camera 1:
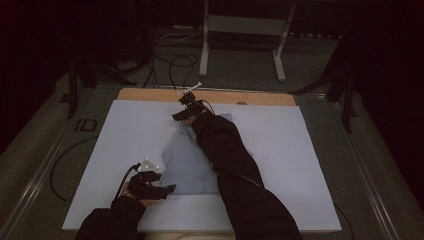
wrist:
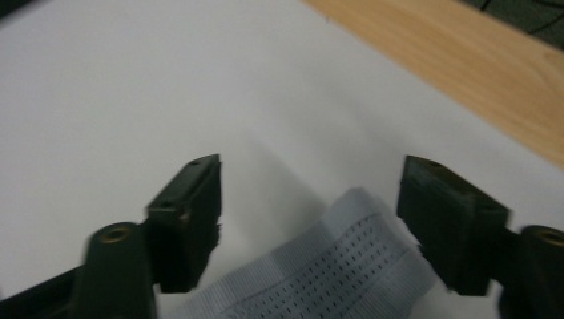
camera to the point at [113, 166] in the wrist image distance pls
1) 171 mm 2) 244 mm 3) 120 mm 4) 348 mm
1
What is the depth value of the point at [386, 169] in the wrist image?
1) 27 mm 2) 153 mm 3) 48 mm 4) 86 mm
2
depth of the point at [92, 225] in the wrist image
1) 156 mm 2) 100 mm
1
